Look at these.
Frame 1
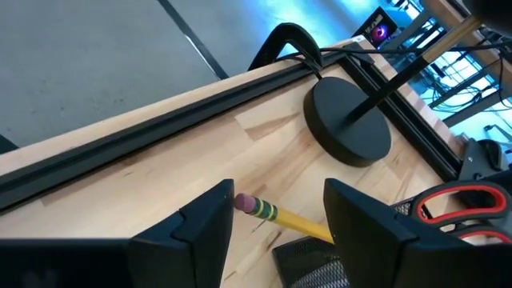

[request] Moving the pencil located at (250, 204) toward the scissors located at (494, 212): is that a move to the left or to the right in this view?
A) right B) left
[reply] A) right
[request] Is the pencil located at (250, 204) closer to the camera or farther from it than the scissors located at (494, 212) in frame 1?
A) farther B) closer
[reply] B) closer
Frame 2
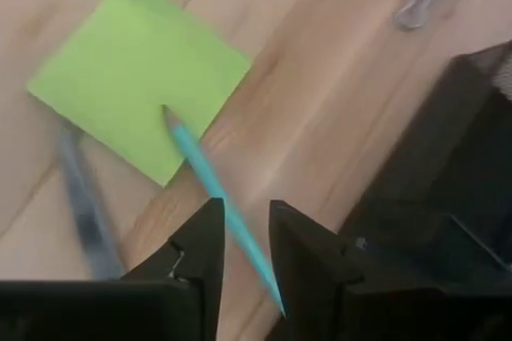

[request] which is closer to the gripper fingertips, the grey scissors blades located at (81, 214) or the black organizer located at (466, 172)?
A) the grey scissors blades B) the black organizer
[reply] A) the grey scissors blades
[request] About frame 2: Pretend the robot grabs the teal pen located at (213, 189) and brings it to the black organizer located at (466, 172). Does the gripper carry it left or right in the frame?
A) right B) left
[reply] A) right
